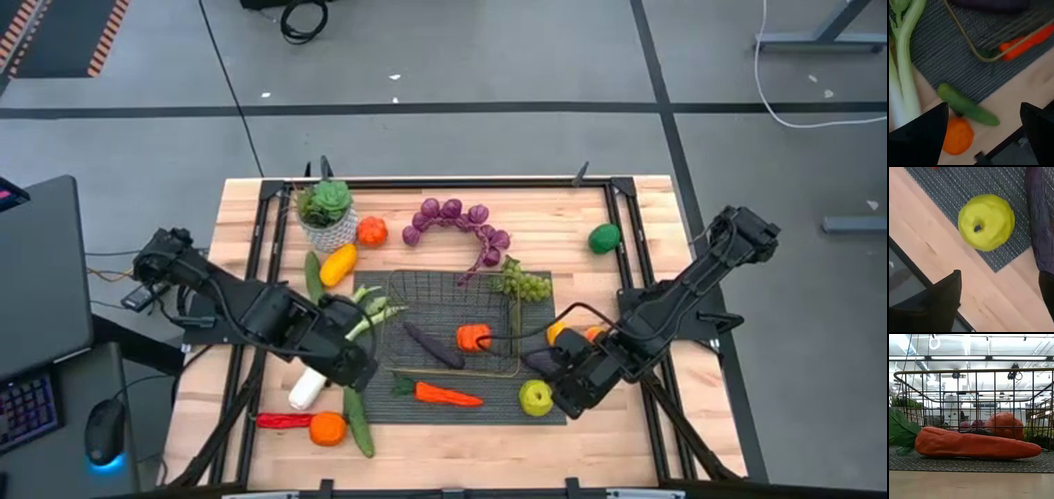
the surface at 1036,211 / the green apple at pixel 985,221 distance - 7 centimeters
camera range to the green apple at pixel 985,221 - 16 centimeters
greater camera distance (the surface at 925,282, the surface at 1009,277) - the surface at 925,282
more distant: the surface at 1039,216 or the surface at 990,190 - the surface at 990,190
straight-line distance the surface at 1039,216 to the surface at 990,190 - 8 centimeters
